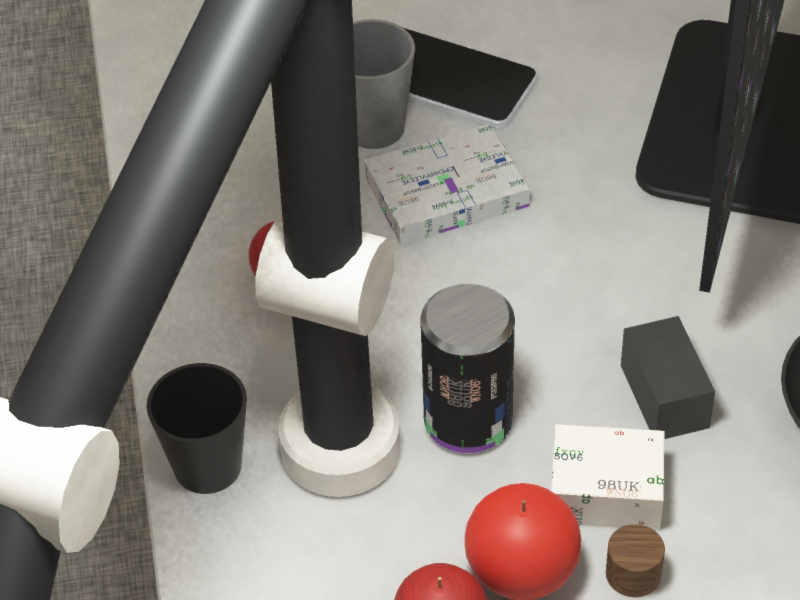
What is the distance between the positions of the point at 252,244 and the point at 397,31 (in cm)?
23.2

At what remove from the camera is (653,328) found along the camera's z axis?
146.9 cm

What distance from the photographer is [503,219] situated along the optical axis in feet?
5.274

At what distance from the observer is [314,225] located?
1242 millimetres

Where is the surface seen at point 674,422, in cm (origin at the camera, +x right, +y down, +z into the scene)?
(20.1, 9.0, 144.4)

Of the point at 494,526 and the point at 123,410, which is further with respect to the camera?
the point at 123,410

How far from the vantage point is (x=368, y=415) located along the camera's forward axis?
4.617 feet

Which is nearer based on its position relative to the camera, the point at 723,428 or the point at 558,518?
the point at 558,518

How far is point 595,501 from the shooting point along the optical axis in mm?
1384

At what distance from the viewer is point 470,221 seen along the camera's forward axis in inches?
63.06

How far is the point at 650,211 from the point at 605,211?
3.7cm

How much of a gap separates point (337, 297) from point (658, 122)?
0.489 meters

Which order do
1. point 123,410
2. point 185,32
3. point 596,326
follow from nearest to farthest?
point 596,326, point 185,32, point 123,410

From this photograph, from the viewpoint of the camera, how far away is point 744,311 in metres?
1.535

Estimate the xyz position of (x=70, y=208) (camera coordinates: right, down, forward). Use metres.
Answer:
(-0.421, -0.117, 2.521)

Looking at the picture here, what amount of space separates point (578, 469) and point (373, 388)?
0.166 metres

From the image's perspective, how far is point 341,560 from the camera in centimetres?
139.5
